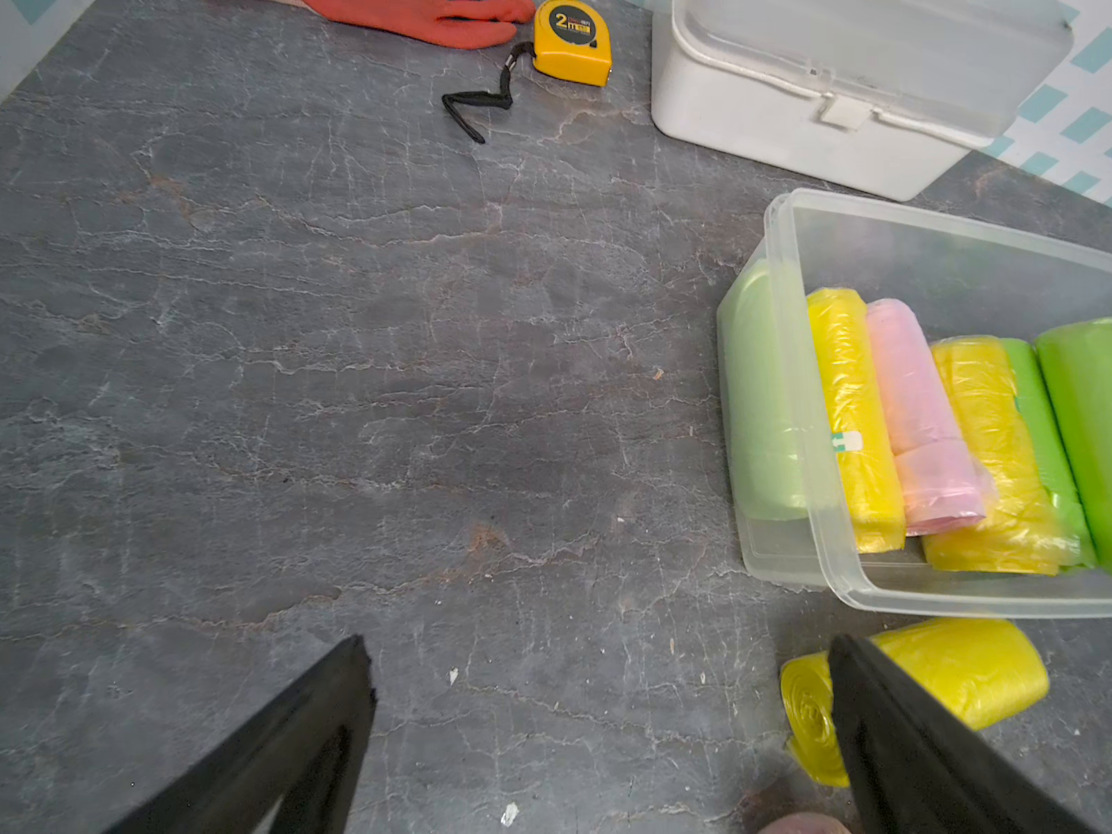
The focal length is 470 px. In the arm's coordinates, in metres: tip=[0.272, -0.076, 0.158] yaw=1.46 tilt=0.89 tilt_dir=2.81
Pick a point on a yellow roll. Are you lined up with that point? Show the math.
Yellow roll: pixel (836, 308)
Spot straight below the gripper: (519, 635)
Error right in the image ≈ 0.178 m
Error up in the image ≈ 0.169 m
Image right, in the arm's axes = (cos(yaw), sin(yaw)) = (cos(1.46), sin(1.46)) = (0.111, 0.994)
Image up, in the arm's axes = (-sin(yaw), cos(yaw)) = (-0.994, 0.111)
Move = error right × image right + error up × image up = 0.178 × (0.111, 0.994) + 0.169 × (-0.994, 0.111) = (-0.148, 0.196) m
Target = tip + move = (0.272, -0.076) + (-0.148, 0.196) = (0.124, 0.120) m
Length of the move = √((-0.148)² + 0.196²) = 0.246 m
Lined up (within 0.02 m)? 0.246 ≥ 0.02, so no
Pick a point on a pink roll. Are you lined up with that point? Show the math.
Pink roll: pixel (943, 479)
Spot straight below the gripper: (519, 635)
Error right in the image ≈ 0.220 m
Error up in the image ≈ 0.071 m
Image right, in the arm's axes = (cos(yaw), sin(yaw)) = (cos(1.46), sin(1.46)) = (0.111, 0.994)
Image up, in the arm's axes = (-sin(yaw), cos(yaw)) = (-0.994, 0.111)
Move = error right × image right + error up × image up = 0.220 × (0.111, 0.994) + 0.071 × (-0.994, 0.111) = (-0.046, 0.227) m
Target = tip + move = (0.272, -0.076) + (-0.046, 0.227) = (0.226, 0.151) m
Length of the move = √((-0.046)² + 0.227²) = 0.232 m
Lined up (within 0.02 m)? 0.232 ≥ 0.02, so no
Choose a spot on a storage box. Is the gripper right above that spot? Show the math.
Storage box: pixel (980, 279)
Spot straight below the gripper: (519, 635)
Error right in the image ≈ 0.288 m
Error up in the image ≈ 0.199 m
Image right, in the arm's axes = (cos(yaw), sin(yaw)) = (cos(1.46), sin(1.46)) = (0.111, 0.994)
Image up, in the arm's axes = (-sin(yaw), cos(yaw)) = (-0.994, 0.111)
Move = error right × image right + error up × image up = 0.288 × (0.111, 0.994) + 0.199 × (-0.994, 0.111) = (-0.166, 0.308) m
Target = tip + move = (0.272, -0.076) + (-0.166, 0.308) = (0.106, 0.232) m
Length of the move = √((-0.166)² + 0.308²) = 0.350 m
Lined up (within 0.02 m)? 0.350 ≥ 0.02, so no
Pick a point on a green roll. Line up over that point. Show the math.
Green roll: pixel (1031, 395)
Spot straight below the gripper: (519, 635)
Error right in the image ≈ 0.313 m
Error up in the image ≈ 0.127 m
Image right, in the arm's axes = (cos(yaw), sin(yaw)) = (cos(1.46), sin(1.46)) = (0.111, 0.994)
Image up, in the arm's axes = (-sin(yaw), cos(yaw)) = (-0.994, 0.111)
Move = error right × image right + error up × image up = 0.313 × (0.111, 0.994) + 0.127 × (-0.994, 0.111) = (-0.091, 0.325) m
Target = tip + move = (0.272, -0.076) + (-0.091, 0.325) = (0.181, 0.249) m
Length of the move = √((-0.091)² + 0.325²) = 0.337 m
Lined up before the move (within 0.02 m)? 0.337 ≥ 0.02, so no
